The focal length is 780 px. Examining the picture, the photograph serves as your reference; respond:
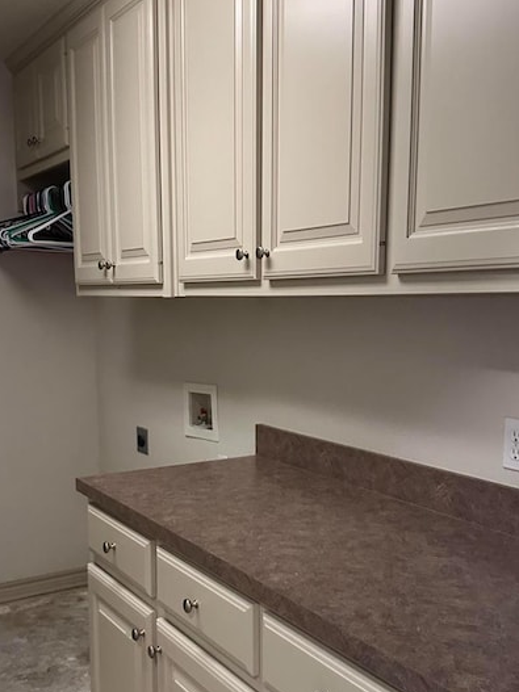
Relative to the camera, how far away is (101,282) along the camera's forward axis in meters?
2.63

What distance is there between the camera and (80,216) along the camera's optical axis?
276 centimetres

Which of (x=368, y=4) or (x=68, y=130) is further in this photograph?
(x=68, y=130)

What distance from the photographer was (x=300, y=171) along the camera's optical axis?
1708 millimetres

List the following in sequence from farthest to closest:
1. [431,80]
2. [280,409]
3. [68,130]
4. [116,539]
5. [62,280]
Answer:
1. [62,280]
2. [68,130]
3. [280,409]
4. [116,539]
5. [431,80]

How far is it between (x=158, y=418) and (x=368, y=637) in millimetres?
2071

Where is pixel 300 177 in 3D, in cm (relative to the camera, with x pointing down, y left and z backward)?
(-36, -9, -171)

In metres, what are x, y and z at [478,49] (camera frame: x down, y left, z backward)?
(-0.47, -0.35, -1.29)

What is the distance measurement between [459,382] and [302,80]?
2.39 feet

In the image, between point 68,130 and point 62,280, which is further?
point 62,280

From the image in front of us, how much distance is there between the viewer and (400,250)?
147 centimetres

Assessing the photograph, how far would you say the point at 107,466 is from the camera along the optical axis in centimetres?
361

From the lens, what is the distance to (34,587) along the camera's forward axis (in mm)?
3575

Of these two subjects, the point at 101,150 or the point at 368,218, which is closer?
the point at 368,218

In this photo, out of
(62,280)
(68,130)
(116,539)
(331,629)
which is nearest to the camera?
(331,629)

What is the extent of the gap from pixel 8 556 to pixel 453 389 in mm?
2524

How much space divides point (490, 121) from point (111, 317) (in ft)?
8.01

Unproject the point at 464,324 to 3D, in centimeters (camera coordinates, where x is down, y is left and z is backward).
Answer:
(-4, -45, -174)

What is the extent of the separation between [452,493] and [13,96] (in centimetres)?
263

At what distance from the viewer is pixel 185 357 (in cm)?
287

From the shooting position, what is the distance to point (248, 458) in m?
2.37

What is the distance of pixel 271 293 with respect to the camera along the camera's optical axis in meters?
1.86

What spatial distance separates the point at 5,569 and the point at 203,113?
2.41 metres
